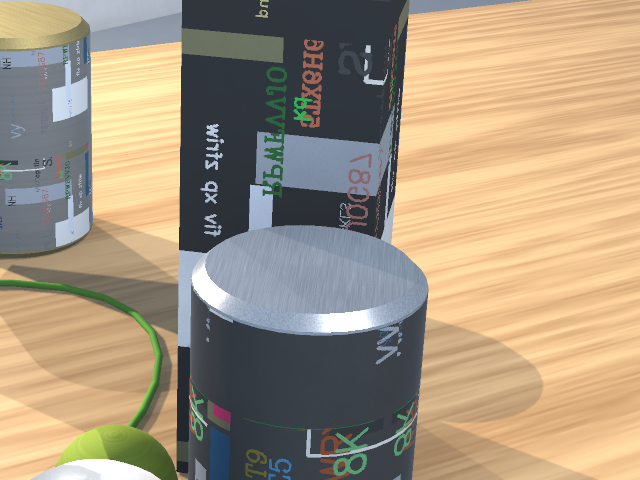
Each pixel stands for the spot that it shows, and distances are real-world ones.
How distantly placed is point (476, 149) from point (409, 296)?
457 mm

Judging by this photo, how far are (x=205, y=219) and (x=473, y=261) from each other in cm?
26.1

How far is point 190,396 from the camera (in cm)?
47.3

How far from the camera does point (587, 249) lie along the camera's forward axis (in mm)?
764

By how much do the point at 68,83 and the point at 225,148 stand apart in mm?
220

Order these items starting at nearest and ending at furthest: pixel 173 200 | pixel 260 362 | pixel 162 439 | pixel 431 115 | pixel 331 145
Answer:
pixel 260 362 < pixel 331 145 < pixel 162 439 < pixel 173 200 < pixel 431 115

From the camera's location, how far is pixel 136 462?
1.596ft

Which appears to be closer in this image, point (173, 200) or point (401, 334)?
point (401, 334)

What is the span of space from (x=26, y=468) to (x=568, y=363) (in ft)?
0.788

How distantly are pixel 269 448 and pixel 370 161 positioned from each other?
104mm

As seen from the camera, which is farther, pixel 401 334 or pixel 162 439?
pixel 162 439

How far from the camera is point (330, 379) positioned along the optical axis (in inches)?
17.21

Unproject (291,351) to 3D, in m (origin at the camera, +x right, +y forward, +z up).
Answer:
(-0.008, 0.433, -0.033)

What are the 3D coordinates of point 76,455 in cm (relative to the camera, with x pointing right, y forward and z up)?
(-8.0, 48.9, -7.1)

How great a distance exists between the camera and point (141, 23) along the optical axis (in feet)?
13.714

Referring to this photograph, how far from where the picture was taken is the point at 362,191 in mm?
496

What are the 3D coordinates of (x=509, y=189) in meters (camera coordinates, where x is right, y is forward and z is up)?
(0.107, 0.836, 0.028)

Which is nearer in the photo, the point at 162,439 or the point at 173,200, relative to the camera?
the point at 162,439

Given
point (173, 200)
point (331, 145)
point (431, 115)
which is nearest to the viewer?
point (331, 145)

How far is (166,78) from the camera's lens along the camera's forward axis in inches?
39.11

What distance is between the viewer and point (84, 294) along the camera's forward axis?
26.88 inches

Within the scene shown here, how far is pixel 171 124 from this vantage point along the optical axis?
90.9 centimetres

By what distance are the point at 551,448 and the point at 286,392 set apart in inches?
7.03
